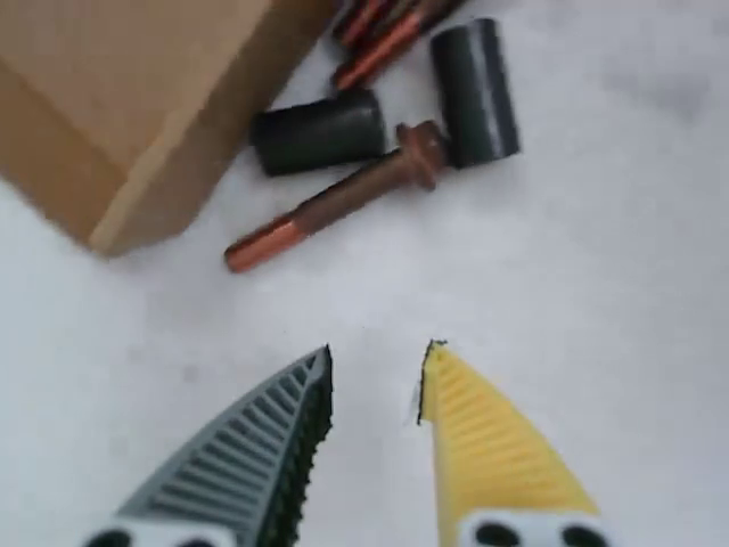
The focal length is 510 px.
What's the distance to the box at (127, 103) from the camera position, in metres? 0.170m
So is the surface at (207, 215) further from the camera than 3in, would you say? Yes
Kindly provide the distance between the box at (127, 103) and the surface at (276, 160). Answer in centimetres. 5.7cm
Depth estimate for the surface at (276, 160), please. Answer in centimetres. 15.7cm
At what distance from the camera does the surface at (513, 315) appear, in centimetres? 15.9cm
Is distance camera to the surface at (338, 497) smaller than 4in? No
